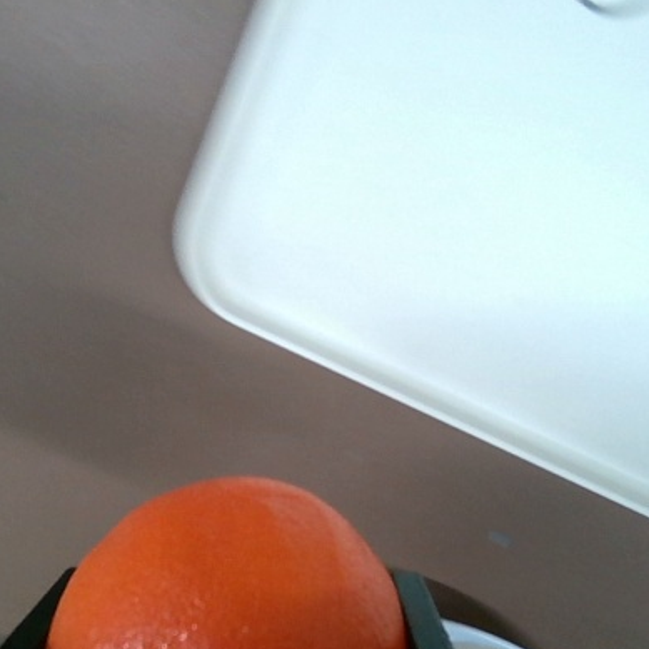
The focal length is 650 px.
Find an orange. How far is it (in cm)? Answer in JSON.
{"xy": [229, 633], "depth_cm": 10.5}
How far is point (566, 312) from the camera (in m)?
0.251
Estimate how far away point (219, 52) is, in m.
0.246
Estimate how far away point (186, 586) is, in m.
0.110
